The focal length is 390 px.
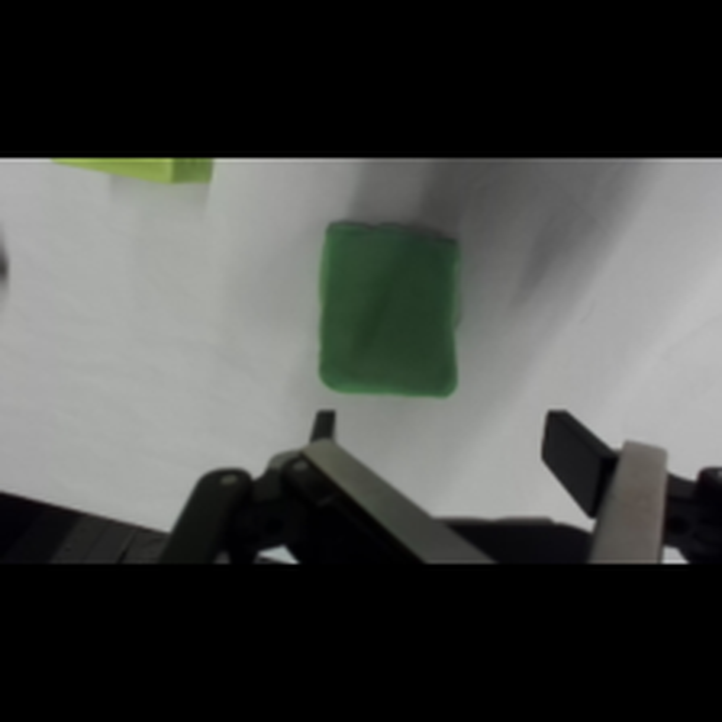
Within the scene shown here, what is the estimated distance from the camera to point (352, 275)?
0.706ft

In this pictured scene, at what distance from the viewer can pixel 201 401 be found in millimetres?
290

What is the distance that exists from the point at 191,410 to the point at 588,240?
29.5cm

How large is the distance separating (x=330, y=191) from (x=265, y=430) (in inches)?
6.98

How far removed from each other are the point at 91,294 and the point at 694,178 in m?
0.38

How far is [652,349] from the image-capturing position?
0.27m

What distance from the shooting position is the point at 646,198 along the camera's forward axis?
0.759 ft

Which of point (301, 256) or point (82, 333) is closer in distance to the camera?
point (301, 256)

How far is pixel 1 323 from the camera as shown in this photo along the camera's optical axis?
26.3cm

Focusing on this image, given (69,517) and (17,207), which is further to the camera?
(69,517)

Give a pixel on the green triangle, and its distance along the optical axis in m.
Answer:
[388, 311], 0.213 m

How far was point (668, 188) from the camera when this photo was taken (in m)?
0.23

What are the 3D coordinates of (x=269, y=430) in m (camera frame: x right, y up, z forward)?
(-0.072, -0.050, 0.300)

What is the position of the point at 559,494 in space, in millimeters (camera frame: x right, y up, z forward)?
(165, -108, 327)

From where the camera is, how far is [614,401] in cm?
29.0

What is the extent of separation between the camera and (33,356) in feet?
0.90

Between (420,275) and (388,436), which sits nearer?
(420,275)

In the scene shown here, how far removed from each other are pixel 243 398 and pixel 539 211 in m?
0.23
